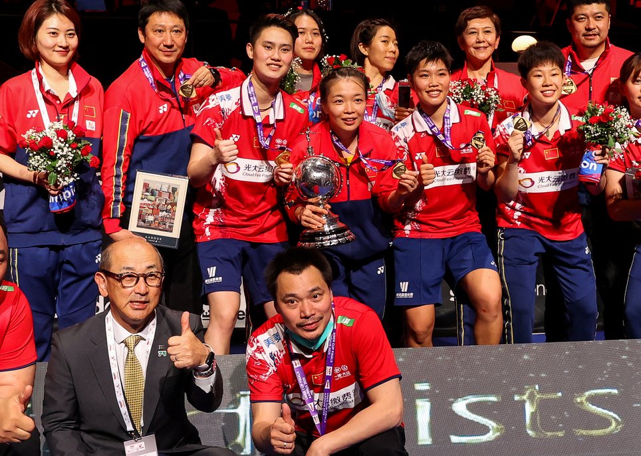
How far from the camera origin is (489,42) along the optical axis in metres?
5.04

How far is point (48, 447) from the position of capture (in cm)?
314

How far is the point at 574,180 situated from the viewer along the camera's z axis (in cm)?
490

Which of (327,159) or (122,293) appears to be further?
(327,159)

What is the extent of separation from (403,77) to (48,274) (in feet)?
18.3

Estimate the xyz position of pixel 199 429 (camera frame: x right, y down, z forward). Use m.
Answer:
(-0.49, 0.81, 3.57)

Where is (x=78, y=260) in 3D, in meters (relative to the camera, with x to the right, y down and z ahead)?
(-1.12, 0.15, 4.12)

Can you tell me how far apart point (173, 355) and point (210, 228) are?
146 cm

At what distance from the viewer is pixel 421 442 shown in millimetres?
3736

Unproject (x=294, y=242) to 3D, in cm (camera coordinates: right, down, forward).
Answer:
(-13, 7, 466)

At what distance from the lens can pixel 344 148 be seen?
441cm

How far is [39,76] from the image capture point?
4182 mm

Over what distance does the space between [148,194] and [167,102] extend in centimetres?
54

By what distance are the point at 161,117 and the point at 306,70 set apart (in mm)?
899

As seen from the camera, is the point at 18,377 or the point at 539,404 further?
the point at 539,404

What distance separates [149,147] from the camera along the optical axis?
440 centimetres

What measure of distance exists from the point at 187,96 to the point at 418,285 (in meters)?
1.53

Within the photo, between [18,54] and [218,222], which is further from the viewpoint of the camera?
[18,54]

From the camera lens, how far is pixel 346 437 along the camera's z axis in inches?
121

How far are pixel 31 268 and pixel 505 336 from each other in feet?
8.25

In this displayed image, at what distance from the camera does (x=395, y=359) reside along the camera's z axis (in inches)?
139

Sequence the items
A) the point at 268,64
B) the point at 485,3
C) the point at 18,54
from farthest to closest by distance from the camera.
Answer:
the point at 485,3 > the point at 18,54 > the point at 268,64

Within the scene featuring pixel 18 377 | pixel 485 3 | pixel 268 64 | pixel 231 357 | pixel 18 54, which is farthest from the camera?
pixel 485 3
